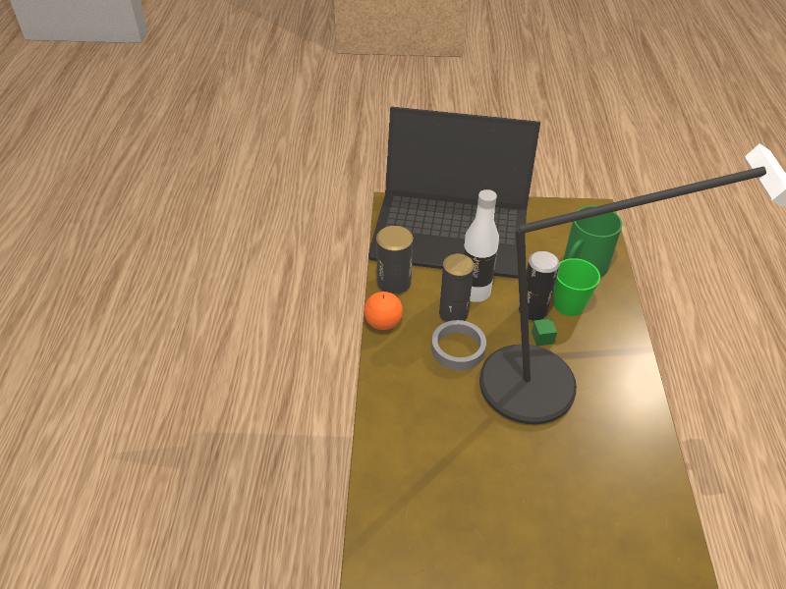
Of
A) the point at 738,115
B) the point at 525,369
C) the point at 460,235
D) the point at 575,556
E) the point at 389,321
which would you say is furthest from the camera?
the point at 738,115

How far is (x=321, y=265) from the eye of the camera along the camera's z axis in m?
2.297

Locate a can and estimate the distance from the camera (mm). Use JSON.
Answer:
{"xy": [540, 283], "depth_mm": 1252}

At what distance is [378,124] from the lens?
2.846m

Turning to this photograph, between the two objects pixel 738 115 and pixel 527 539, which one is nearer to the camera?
pixel 527 539

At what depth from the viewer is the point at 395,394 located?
121.5 centimetres

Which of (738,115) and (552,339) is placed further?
(738,115)

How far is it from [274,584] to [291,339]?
70.7cm

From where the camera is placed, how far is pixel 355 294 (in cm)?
221.0

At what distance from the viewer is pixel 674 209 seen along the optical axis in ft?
8.209

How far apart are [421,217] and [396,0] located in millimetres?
1867

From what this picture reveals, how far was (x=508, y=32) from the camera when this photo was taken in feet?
11.068

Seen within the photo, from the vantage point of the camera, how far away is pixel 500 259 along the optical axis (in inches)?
56.06

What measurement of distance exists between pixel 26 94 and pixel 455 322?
2.485m

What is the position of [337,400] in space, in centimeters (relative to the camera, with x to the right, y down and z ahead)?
(-14.9, 28.3, 194.2)

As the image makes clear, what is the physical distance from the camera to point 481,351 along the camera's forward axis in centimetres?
124.8

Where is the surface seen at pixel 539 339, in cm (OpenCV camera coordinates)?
(25.9, 7.9, 127.5)

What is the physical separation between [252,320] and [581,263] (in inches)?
43.99
